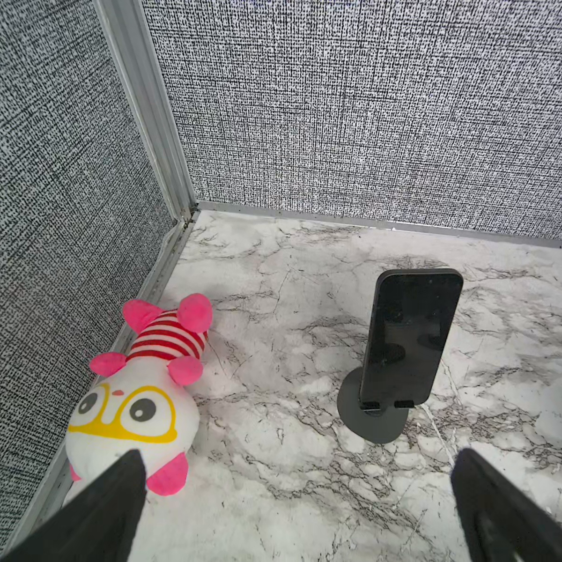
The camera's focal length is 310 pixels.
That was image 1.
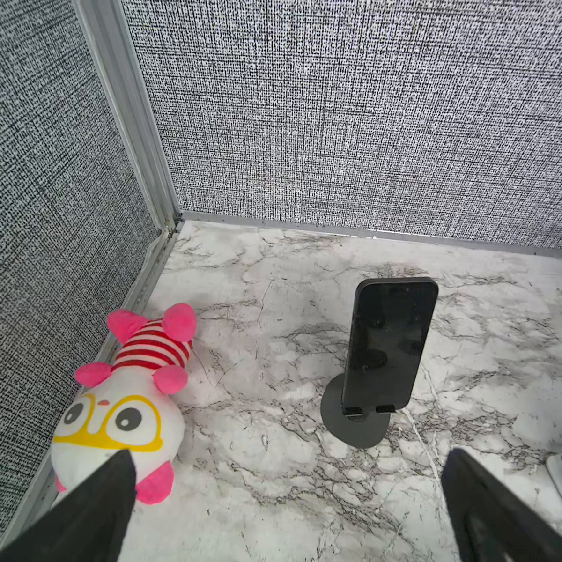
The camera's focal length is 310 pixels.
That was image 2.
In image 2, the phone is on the right.
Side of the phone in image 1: right.
